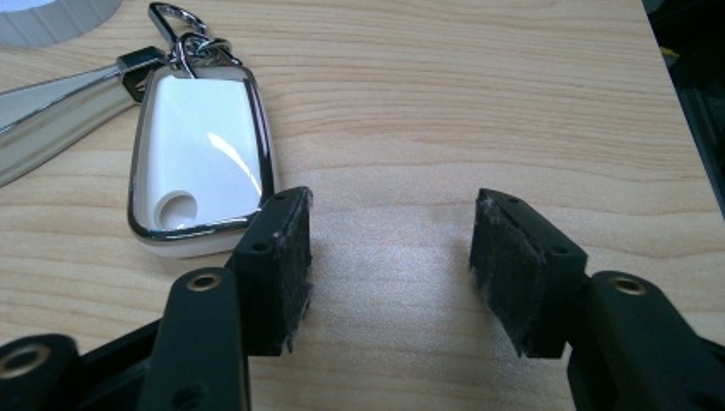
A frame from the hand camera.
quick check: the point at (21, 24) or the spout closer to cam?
Can't see any spout
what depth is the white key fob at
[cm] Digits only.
11
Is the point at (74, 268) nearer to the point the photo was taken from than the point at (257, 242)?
No
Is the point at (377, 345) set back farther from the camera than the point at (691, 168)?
No
